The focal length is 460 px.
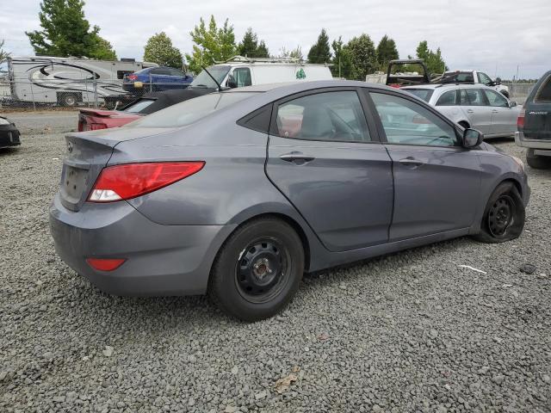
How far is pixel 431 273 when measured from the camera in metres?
3.77

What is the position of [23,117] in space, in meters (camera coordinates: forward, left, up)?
(19.86, 10.91, 3.86)

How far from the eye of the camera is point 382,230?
3531 mm

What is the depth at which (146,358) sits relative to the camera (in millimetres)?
2660

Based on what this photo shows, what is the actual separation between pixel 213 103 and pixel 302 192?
0.98m

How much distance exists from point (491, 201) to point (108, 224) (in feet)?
11.4

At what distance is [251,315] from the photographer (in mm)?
2941

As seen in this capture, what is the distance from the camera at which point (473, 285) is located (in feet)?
11.6

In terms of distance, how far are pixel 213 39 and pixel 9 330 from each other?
3742 cm

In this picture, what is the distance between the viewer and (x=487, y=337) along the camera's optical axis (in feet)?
9.23

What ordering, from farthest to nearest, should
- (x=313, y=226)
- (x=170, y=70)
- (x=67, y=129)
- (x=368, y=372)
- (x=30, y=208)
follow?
(x=170, y=70)
(x=67, y=129)
(x=30, y=208)
(x=313, y=226)
(x=368, y=372)

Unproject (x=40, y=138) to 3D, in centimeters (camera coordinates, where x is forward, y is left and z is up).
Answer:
(1316, 673, 196)

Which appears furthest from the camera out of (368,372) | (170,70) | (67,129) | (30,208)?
(170,70)

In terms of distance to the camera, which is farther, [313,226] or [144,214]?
[313,226]

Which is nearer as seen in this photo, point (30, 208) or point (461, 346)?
point (461, 346)

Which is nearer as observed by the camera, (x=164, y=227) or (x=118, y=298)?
(x=164, y=227)

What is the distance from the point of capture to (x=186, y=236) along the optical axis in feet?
8.58

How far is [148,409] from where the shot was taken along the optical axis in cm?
225

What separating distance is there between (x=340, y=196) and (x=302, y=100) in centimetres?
74

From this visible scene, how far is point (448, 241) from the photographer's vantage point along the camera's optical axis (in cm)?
454

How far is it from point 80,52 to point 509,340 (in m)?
41.6

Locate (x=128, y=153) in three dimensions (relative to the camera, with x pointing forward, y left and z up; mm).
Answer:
(2615, 838, 302)

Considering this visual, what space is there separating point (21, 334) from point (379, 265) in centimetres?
272
